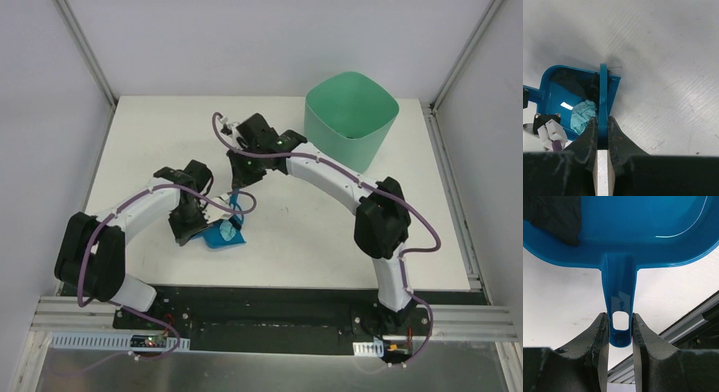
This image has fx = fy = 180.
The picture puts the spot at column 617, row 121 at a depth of 278 mm.
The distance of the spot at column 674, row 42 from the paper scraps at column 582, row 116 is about 158 mm.
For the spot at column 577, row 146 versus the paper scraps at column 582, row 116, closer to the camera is the spot at column 577, row 146.
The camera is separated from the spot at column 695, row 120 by 248 mm.
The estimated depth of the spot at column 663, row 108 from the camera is 254 mm.
